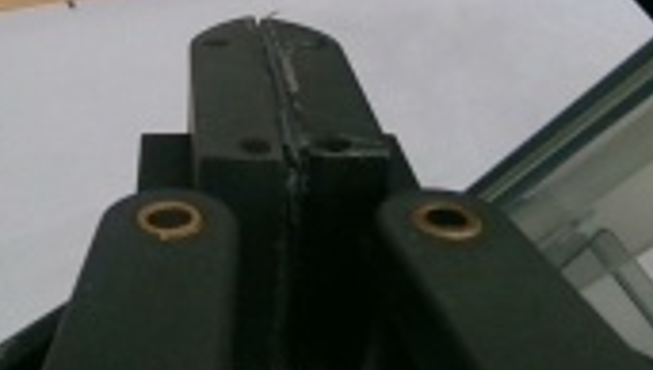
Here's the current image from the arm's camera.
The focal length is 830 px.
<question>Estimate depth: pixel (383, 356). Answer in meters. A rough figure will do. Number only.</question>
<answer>0.08</answer>
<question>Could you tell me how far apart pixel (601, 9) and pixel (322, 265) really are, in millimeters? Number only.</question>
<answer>461</answer>
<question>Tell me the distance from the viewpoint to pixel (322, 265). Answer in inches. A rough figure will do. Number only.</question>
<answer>3</answer>
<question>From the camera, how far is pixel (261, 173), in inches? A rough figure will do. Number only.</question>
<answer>3</answer>
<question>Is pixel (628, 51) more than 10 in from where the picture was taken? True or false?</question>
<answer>true</answer>
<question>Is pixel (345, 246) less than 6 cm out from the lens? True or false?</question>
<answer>false</answer>
